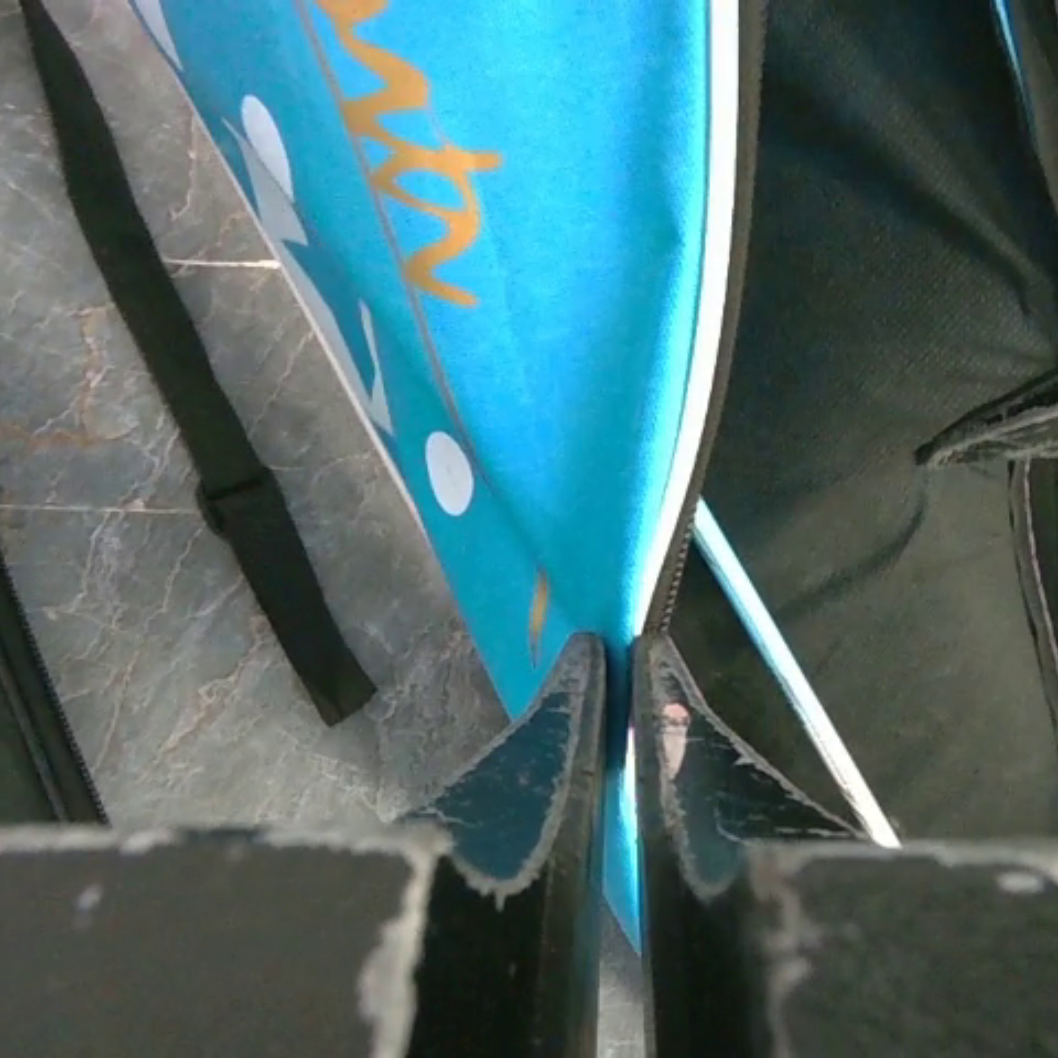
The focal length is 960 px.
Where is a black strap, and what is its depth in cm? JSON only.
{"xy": [243, 501], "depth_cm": 28.1}
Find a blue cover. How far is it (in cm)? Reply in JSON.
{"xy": [477, 148], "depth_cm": 13.3}
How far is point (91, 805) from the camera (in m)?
0.230
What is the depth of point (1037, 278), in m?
0.186
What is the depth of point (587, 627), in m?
0.148
